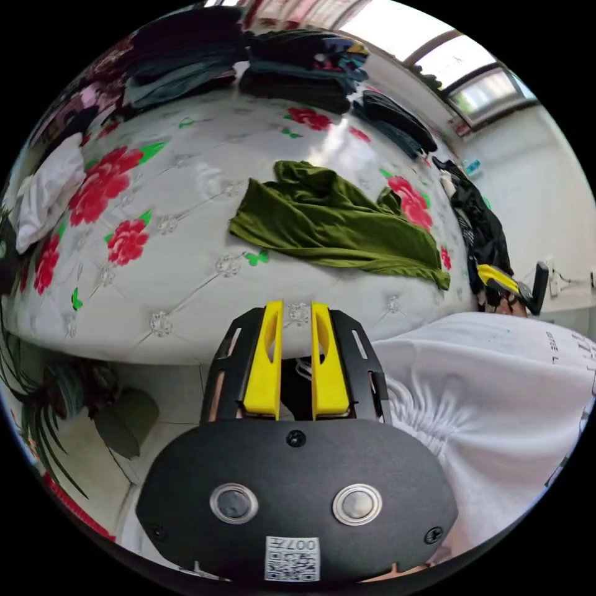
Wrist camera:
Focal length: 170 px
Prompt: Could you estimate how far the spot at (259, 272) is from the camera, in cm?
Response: 25.0

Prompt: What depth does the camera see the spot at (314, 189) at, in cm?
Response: 27.7

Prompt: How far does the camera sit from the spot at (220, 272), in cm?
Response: 23.1

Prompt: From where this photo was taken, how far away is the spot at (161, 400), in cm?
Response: 80.2

